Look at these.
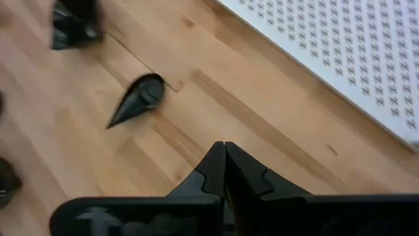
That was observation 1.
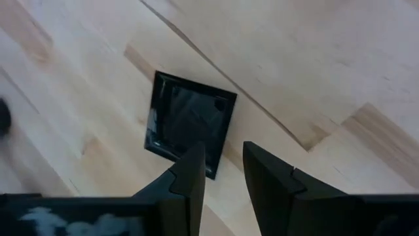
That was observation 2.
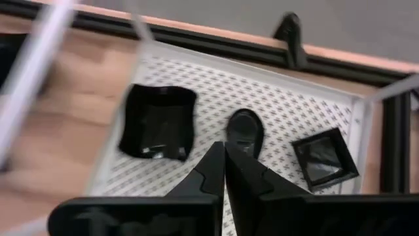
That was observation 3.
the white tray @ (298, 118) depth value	0.283 metres
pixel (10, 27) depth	0.317 metres
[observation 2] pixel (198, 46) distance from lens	0.150 metres
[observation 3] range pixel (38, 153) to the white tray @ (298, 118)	0.347 metres
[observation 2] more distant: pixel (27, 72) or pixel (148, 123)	pixel (27, 72)
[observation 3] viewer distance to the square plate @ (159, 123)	0.278 metres
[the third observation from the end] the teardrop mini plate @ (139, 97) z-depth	0.276 metres
